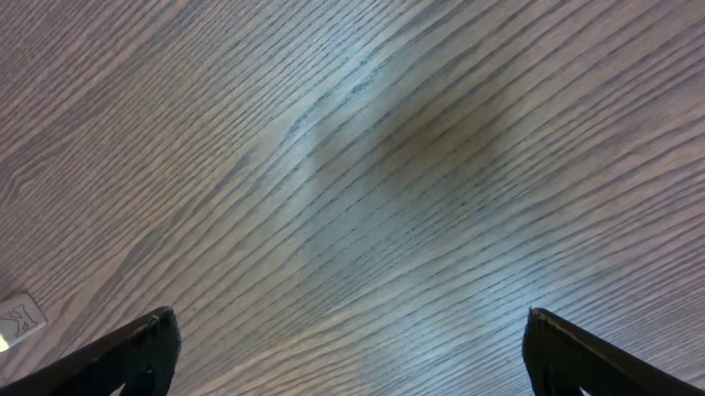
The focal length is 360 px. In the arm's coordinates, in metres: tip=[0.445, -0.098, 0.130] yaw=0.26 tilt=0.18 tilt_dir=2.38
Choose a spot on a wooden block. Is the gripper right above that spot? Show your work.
Wooden block: at (23, 319)
Going straight down, the gripper lands at: (370, 192)
Gap right in the image: about -0.263 m
Gap up in the image: about -0.106 m
Image right, in the arm's axes = (cos(yaw), sin(yaw)) = (cos(0.26), sin(0.26)) = (0.966, 0.257)
Image up, in the arm's axes = (-sin(yaw), cos(yaw)) = (-0.257, 0.966)
Move = gap right * image right + gap up * image up = -0.263 * (0.966, 0.257) + (-0.106) * (-0.257, 0.966) = (-0.227, -0.170) m
Target = tip + move = (0.445, -0.098) + (-0.227, -0.170) = (0.218, -0.268) m
Length of the move = sqrt((-0.227)^2 + (-0.170)^2) = 0.284 m
Lined up (within 0.02 m)? 0.284 >= 0.02, so no
